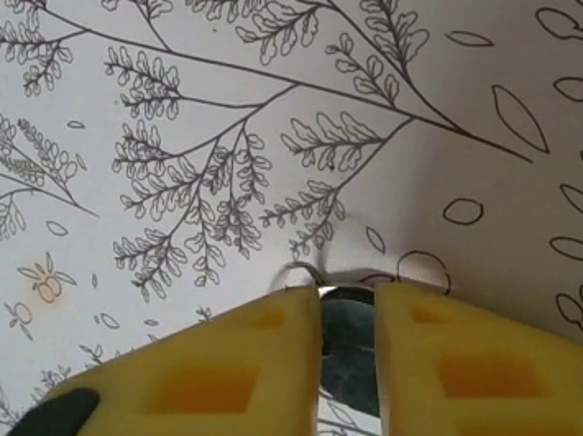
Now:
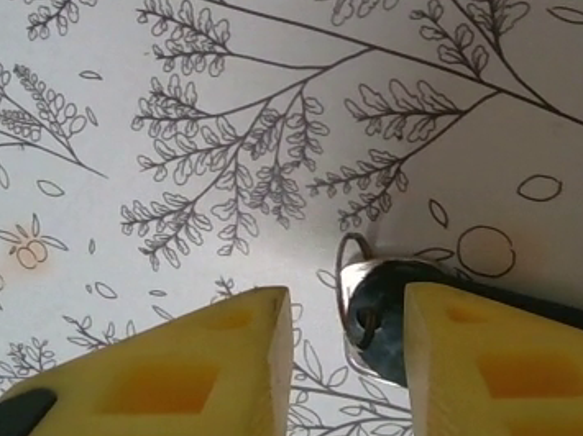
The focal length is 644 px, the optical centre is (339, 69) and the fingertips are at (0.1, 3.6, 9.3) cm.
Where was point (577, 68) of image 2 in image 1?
[481, 90]
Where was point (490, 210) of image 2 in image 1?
[421, 235]
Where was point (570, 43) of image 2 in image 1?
[471, 66]
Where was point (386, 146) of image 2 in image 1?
[321, 177]
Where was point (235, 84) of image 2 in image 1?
[189, 125]
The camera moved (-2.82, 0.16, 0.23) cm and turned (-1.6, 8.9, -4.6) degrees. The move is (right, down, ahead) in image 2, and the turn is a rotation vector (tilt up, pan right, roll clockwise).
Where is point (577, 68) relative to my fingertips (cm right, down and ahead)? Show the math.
Match in image 1: (481, 90)
Lens distortion: small
Without the rotation = (481, 90) rotated by (1.6, -8.9, 4.6) degrees = (377, 79)
Shift in x = 377 - 577 = -200 px
Pixels from centre = 377 - 339 = 38 px
Depth = (focal length × move right - pixels from centre × move ahead) / shift = (644 × (-2.82) - 38 × 0.23) / (-200) = (-1816.08 - 8.74) / (-200) = -1824.82 / (-200) = 9.1 cm
Right of the camera = (x - centre x) × depth / focal length = (577 - 339) × 9.1 / 644 = 3.4 cm
Down from the camera = (y - centre y) × depth / focal length = (68 - 69) × 9.1 / 644 = 0.0 cm
Offset = (right, down, depth) - fingertips = (3.4, 0.0, 9.1) - (0.1, 3.6, 9.3) = (3.3, -3.6, -0.2) cm
Would closing now pinch that exact spot? no
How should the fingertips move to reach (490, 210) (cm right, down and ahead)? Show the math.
Match in image 1: (421, 235)
Lens distortion: small
Without the rotation = (421, 235) rotated by (1.6, -8.9, 4.6) degrees = (308, 217)
Shift in x = 308 - 490 = -182 px
Pixels from centre = 308 - 339 = -31 px
Depth = (focal length × move right - pixels from centre × move ahead) / shift = (644 × (-2.82) - (-31) × 0.23) / (-182) = (-1816.08 - (-7.13)) / (-182) = -1808.95 / (-182) = 9.9 cm
Right of the camera = (x - centre x) × depth / focal length = (490 - 339) × 9.9 / 644 = 2.3 cm
Down from the camera = (y - centre y) × depth / focal length = (210 - 69) × 9.9 / 644 = 2.2 cm
Offset = (right, down, depth) - fingertips = (2.3, 2.2, 9.9) - (0.1, 3.6, 9.3) = (2.2, -1.4, 0.6) cm
Would closing now pinch that exact spot? maybe
